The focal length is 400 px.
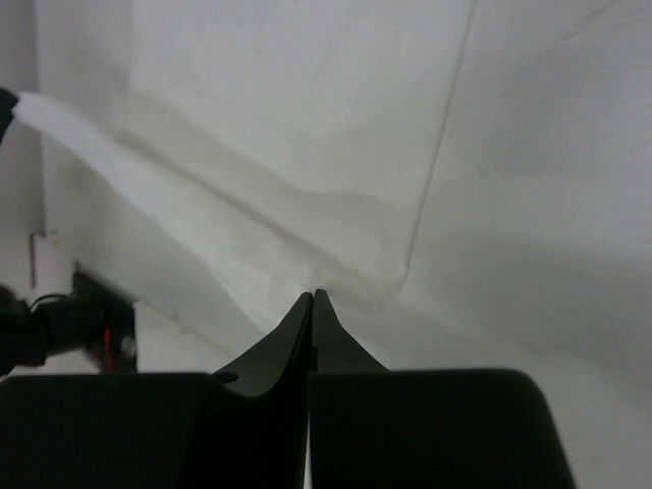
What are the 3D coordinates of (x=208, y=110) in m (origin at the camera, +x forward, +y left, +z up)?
(0.304, 0.091, 0.105)

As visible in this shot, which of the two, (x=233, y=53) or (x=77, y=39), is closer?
(x=233, y=53)

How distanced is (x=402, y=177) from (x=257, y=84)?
5.07 inches

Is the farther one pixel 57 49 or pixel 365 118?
pixel 57 49

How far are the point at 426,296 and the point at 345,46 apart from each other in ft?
0.457

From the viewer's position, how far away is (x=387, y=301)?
21.2cm

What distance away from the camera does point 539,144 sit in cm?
15.8

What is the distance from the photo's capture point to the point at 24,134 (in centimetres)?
64.0

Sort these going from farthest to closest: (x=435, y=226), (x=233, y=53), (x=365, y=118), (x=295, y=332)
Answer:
1. (x=233, y=53)
2. (x=365, y=118)
3. (x=435, y=226)
4. (x=295, y=332)

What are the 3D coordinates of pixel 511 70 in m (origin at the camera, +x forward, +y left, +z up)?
(0.162, -0.075, 0.072)

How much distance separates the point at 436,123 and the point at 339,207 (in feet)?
0.230

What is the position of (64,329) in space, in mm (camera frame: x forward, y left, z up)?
(426, 283, -87)

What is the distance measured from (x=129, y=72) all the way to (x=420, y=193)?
0.336 m

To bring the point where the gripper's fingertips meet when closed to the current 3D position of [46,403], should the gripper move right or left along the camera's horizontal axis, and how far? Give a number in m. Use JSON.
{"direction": "left", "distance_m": 0.018}

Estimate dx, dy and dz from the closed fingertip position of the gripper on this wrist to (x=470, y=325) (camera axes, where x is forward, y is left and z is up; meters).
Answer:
(0.034, -0.070, -0.016)

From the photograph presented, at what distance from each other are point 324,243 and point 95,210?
0.369 meters

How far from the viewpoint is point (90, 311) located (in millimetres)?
448

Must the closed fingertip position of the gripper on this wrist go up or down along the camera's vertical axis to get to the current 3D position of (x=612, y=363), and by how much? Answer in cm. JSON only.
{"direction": "down", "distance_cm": 2.4}

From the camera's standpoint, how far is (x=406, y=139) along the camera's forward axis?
0.196 metres

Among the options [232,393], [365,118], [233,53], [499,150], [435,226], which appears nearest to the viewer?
[232,393]

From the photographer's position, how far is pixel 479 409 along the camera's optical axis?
1.25 inches

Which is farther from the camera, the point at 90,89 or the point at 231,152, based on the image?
the point at 90,89

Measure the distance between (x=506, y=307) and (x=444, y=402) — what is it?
0.156 meters

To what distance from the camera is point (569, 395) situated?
0.158 m

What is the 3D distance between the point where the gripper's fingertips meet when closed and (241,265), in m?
0.148

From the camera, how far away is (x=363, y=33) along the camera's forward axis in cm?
20.7

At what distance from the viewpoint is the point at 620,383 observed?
147 millimetres
